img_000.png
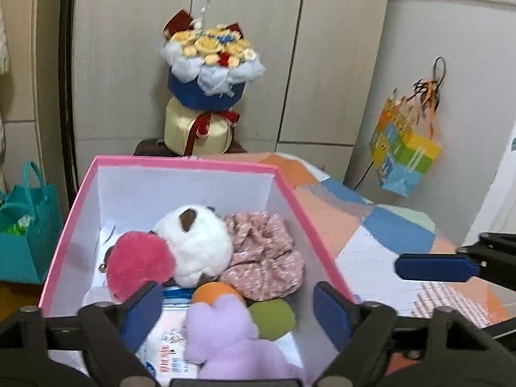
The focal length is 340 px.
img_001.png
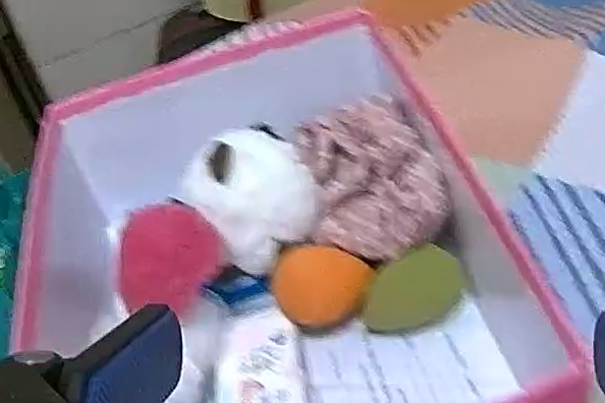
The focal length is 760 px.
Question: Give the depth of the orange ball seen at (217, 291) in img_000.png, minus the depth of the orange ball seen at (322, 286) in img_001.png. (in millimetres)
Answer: -87 millimetres

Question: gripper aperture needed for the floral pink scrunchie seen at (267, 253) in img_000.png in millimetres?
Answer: approx. 64 millimetres

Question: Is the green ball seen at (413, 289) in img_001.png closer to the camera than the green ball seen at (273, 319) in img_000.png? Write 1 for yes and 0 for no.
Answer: 0

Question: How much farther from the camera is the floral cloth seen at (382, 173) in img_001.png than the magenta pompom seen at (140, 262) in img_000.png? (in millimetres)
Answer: 144 millimetres

